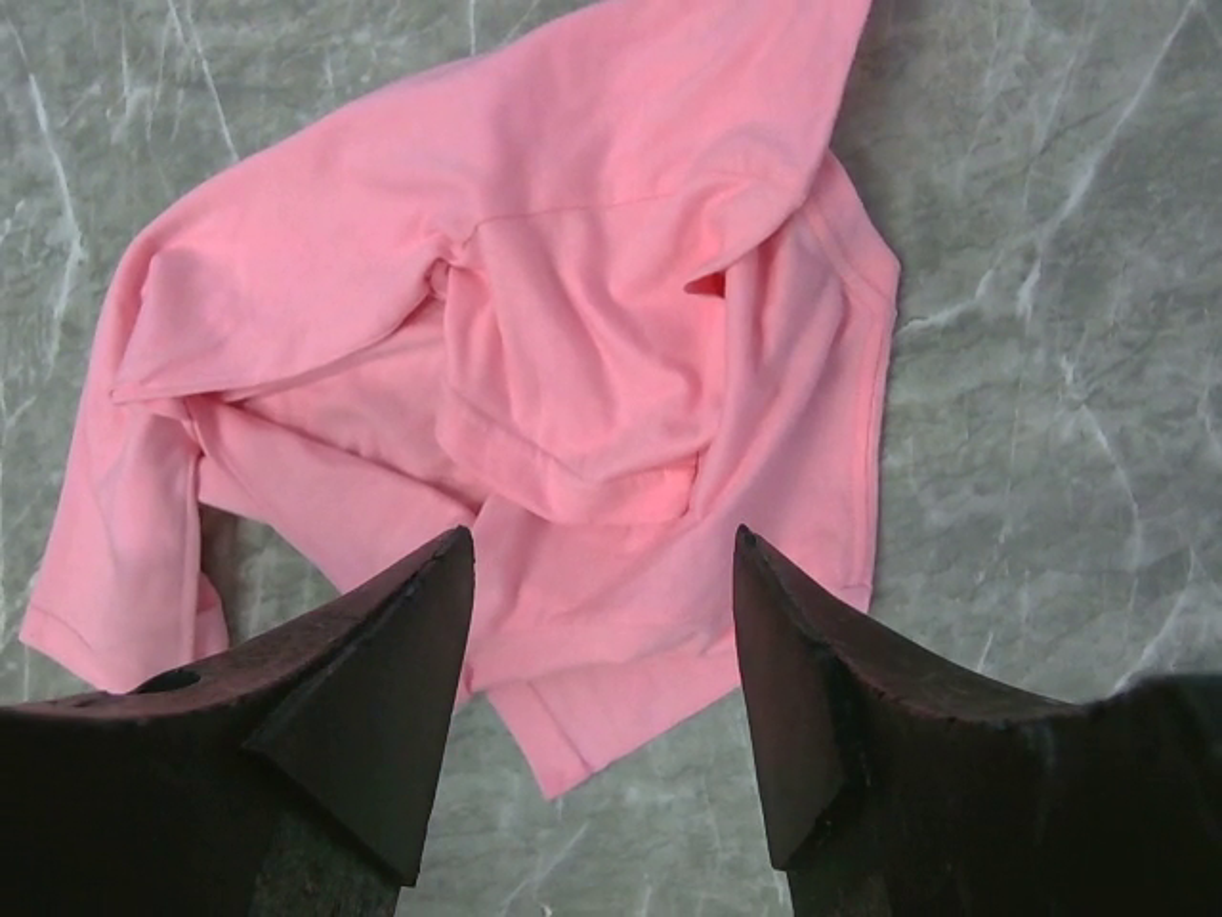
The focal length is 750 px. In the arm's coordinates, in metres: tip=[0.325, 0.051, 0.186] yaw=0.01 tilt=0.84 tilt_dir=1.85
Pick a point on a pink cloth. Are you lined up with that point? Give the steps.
Pink cloth: pixel (558, 297)
Going straight down, the gripper lands at: (731, 472)
Offset right in the picture ≈ -0.077 m
Offset up in the picture ≈ 0.074 m
Picture right, in the arm's axes = (cos(yaw), sin(yaw)) = (cos(0.01), sin(0.01)) = (1.000, 0.010)
Picture up, in the arm's axes = (-sin(yaw), cos(yaw)) = (-0.010, 1.000)
Move = offset right × picture right + offset up × picture up = -0.077 × (1.000, 0.010) + 0.074 × (-0.010, 1.000) = (-0.078, 0.073) m
Goal = tip + move = (0.325, 0.051) + (-0.078, 0.073) = (0.247, 0.124) m
Distance to move = √((-0.078)² + 0.073²) = 0.107 m
Lined up (within 0.02 m)? 0.107 ≥ 0.02, so no
